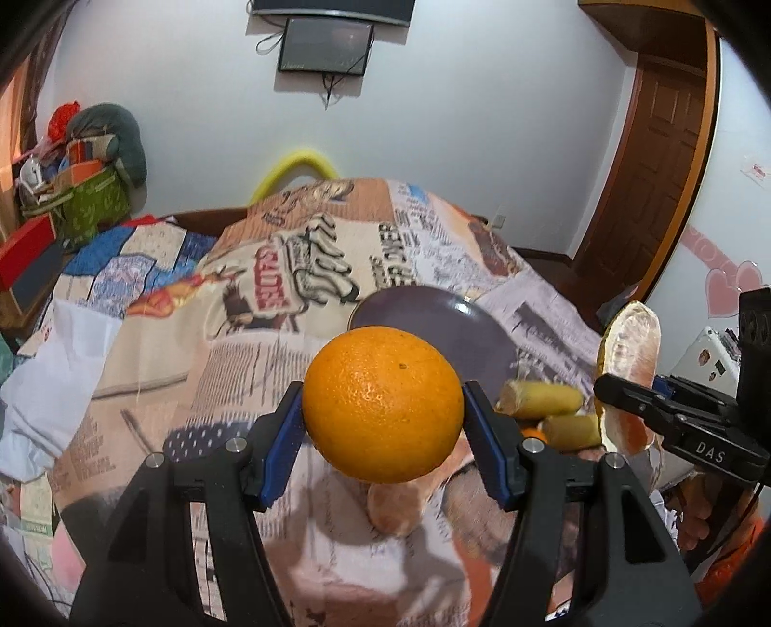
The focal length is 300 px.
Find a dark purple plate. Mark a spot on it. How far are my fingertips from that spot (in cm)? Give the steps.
Where the fingertips would meet: pixel (386, 388), depth ≈ 13.1 cm
Dark purple plate: pixel (470, 338), depth ≈ 34.5 cm
Forward = object depth - fingertip depth = 34.5 - 13.1 = 21.4 cm
Right of the fingertips ≈ 10.0 cm
Down from the fingertips ≈ -0.2 cm
Straight-line distance = √(forward² + right² + down²) = √(21.4² + 10.0² + (-0.2)²) = 23.6 cm
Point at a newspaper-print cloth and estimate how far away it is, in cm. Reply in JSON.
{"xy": [207, 353], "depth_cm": 27.1}
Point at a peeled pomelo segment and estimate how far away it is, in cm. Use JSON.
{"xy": [630, 342], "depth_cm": 15.4}
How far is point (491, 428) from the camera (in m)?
0.08
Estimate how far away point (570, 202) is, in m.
1.84
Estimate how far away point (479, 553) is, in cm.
14.7
